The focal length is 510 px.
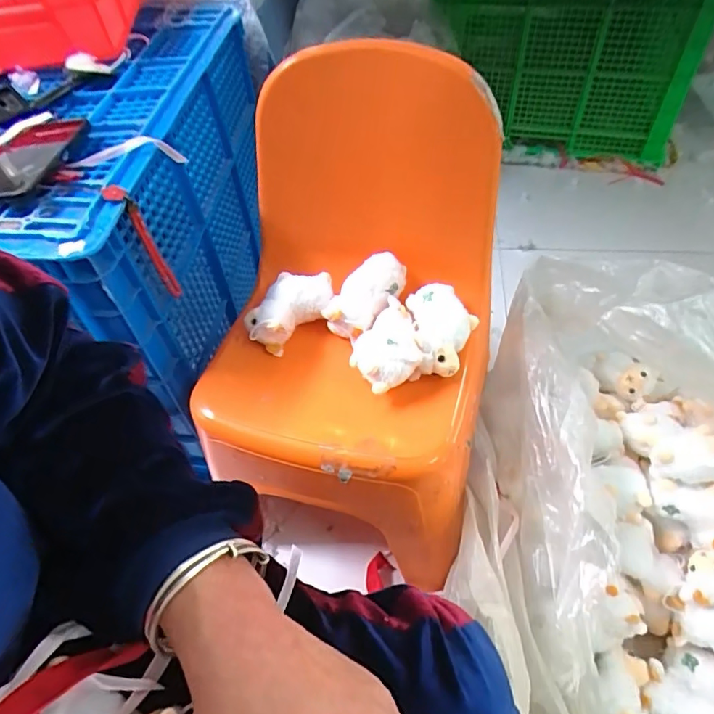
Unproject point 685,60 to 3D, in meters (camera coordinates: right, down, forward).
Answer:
(0.804, -0.726, 1.242)

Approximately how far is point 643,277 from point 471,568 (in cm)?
49.0

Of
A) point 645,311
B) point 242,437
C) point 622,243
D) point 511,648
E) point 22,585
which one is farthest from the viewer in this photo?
point 622,243

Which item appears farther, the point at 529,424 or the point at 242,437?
the point at 529,424

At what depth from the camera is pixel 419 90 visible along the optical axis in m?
0.56

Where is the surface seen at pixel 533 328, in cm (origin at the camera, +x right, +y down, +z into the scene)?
(24.6, -4.0, 70.5)

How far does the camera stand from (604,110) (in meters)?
1.34

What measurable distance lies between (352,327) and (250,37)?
0.52m

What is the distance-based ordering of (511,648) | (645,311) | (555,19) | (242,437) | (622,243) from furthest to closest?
(622,243) → (555,19) → (645,311) → (242,437) → (511,648)

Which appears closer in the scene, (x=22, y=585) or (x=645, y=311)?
(x=22, y=585)

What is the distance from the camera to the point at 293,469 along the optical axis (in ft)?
1.84

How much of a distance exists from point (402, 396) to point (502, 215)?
42.81 inches

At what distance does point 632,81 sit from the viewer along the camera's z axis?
1278mm

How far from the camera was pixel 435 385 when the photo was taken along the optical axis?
60.7 cm

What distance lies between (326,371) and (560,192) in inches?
42.28

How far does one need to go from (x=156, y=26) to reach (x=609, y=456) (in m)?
0.92

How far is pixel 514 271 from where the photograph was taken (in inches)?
50.66

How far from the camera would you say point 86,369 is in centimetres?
31.1

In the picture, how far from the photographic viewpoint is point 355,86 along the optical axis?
55.8 cm

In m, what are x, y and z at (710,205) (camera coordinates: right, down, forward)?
(0.948, -0.405, 1.359)

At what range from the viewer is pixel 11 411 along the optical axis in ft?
0.88

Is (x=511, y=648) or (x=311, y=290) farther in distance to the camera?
(x=311, y=290)

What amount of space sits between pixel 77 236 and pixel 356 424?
0.34m
